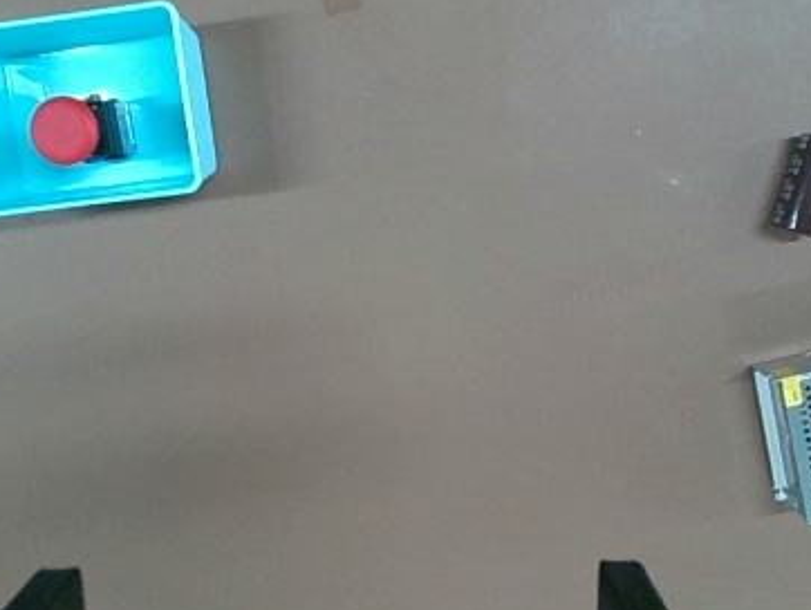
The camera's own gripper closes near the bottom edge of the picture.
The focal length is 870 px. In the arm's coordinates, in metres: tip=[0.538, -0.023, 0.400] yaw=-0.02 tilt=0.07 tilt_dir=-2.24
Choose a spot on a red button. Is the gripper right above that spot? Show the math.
Red button: at (63, 124)
Where the gripper would land: (413, 261)
Error right in the picture ≈ -0.192 m
Error up in the picture ≈ 0.091 m
Picture right, in the arm's axes = (cos(yaw), sin(yaw)) = (cos(-0.02), sin(-0.02)) = (1.000, -0.020)
Picture up, in the arm's axes = (-sin(yaw), cos(yaw)) = (0.020, 1.000)
Move = error right × picture right + error up × picture up = -0.192 × (1.000, -0.020) + 0.091 × (0.020, 1.000) = (-0.190, 0.095) m
Goal = tip + move = (0.538, -0.023) + (-0.190, 0.095) = (0.348, 0.072) m
Length of the move = √((-0.190)² + 0.095²) = 0.212 m
Lined up (within 0.02 m)? 0.212 ≥ 0.02, so no
